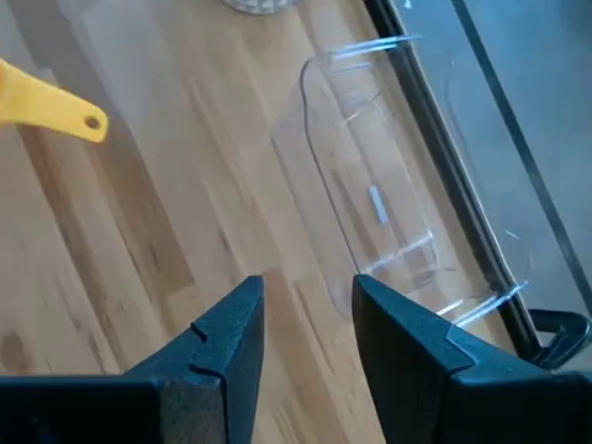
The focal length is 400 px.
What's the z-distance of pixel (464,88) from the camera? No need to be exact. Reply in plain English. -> Maybe 1.7 m.
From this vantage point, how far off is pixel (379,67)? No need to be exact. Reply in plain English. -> 0.5 m.
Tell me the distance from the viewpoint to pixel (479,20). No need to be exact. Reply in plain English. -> Somewhere near 1.9 m.
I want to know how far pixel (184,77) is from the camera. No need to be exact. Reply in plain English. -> The camera is 0.4 m from pixel (184,77).
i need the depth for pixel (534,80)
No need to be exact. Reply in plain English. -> 1.9 m or so.
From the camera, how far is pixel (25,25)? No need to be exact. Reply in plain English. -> Depth: 0.3 m.
